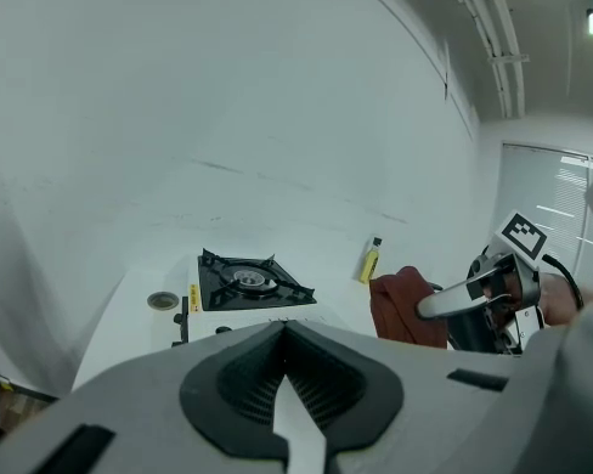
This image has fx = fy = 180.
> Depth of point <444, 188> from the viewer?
114.9 centimeters.
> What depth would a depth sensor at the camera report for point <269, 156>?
47.4 centimeters.
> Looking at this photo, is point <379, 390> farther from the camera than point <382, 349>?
No.
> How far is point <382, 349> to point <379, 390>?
2.5 centimeters.
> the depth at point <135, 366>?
4.4 centimeters.
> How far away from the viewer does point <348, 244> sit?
73.7 centimeters.
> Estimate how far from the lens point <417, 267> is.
120.9 centimeters.
